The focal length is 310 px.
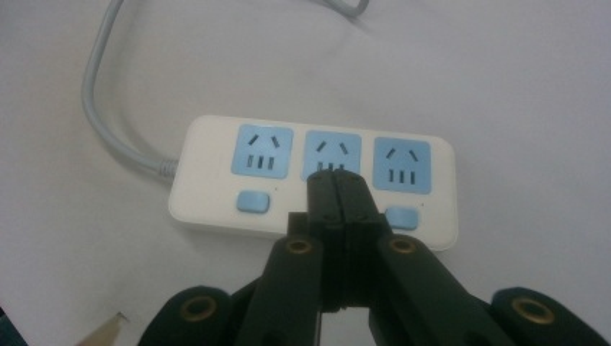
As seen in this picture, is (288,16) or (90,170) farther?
(288,16)

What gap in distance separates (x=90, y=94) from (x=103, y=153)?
0.137 feet

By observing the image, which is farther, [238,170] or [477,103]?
[477,103]

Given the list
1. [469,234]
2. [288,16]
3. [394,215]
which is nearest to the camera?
[394,215]

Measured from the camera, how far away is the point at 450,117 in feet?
0.758

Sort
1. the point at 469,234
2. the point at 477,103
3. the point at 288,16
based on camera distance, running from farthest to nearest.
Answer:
1. the point at 288,16
2. the point at 477,103
3. the point at 469,234

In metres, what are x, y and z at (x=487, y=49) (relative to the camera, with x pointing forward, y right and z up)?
(0.252, 0.148, 0.100)

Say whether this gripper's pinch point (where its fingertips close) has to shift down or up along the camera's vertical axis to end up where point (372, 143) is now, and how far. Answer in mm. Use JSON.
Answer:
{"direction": "up", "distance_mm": 24}

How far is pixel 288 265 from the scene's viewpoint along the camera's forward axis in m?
0.065

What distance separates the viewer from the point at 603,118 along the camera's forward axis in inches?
9.05

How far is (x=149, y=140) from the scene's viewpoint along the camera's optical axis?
226 mm

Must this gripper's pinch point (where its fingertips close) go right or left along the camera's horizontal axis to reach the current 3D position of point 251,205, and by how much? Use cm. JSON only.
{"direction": "left", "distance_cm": 3.9}

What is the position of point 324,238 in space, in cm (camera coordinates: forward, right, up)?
(7.9, 0.5, -1.7)

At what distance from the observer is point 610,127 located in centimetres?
22.7

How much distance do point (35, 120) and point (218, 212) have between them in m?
0.174

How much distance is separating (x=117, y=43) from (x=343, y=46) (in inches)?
7.34

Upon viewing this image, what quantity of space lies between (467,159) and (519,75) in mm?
89

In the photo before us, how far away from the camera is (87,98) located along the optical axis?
0.213 metres

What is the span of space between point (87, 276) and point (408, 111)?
0.797 ft

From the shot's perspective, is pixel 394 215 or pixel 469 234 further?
pixel 469 234

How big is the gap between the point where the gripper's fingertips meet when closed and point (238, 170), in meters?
0.088

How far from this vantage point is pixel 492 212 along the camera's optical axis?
8.13 inches

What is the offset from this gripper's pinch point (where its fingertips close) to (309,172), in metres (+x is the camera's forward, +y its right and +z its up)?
(0.072, -0.006, 0.007)

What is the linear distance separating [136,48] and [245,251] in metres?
0.191

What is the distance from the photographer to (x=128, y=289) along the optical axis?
191 millimetres

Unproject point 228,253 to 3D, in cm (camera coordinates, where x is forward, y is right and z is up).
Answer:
(19.8, -4.8, -5.1)

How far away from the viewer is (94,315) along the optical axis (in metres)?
0.187
